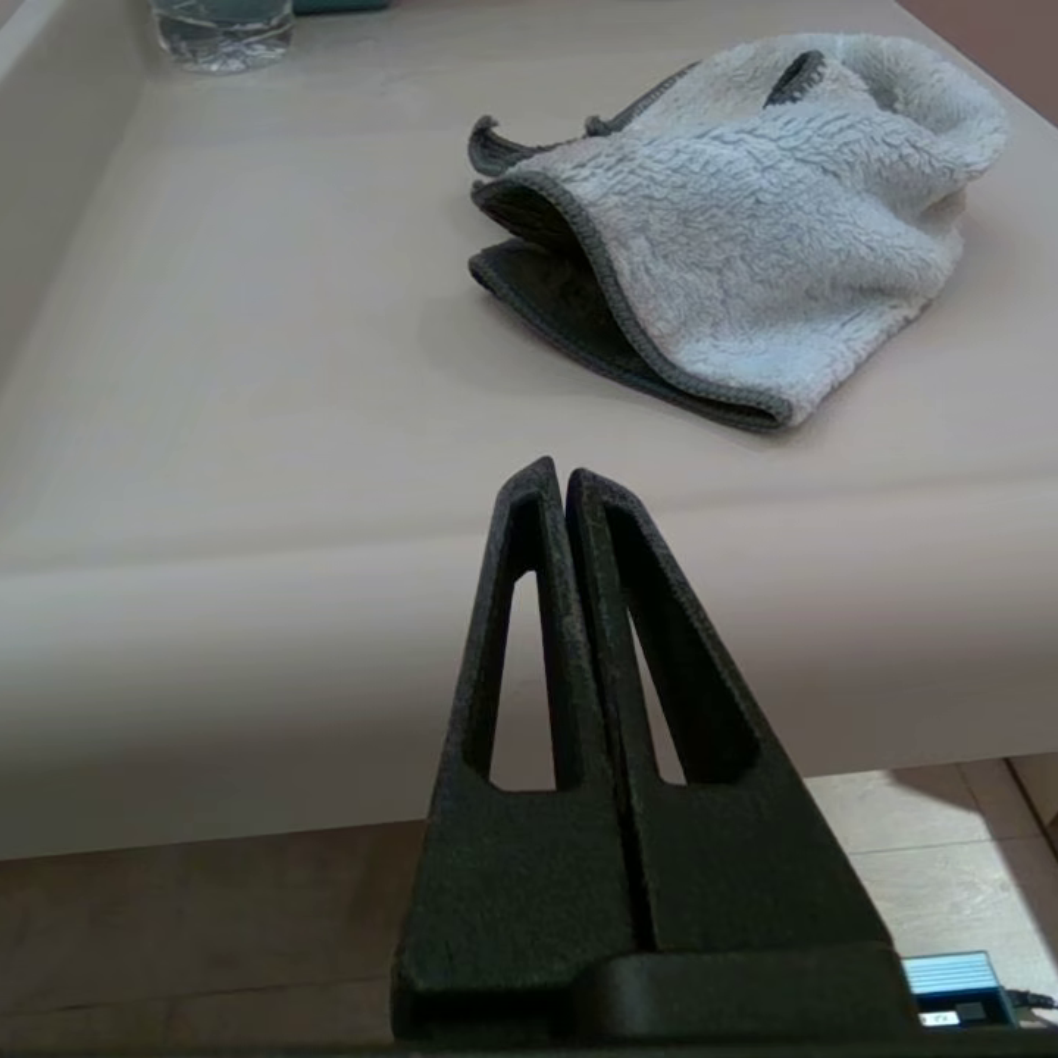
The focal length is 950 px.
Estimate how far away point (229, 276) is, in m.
0.313
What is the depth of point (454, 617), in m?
0.207
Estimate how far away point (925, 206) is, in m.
0.259
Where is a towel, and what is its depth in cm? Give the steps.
Pixel: (751, 244)
Edges: (512, 307), (978, 175)
Span in pixels = sqrt((978 - 512)^2 + (307 - 175)^2) = 484 px
Actual span: about 13.4 cm
Distance from the camera = focal length * actual span / span in pixels = 950 * 13.4 / 484 = 26.3 cm
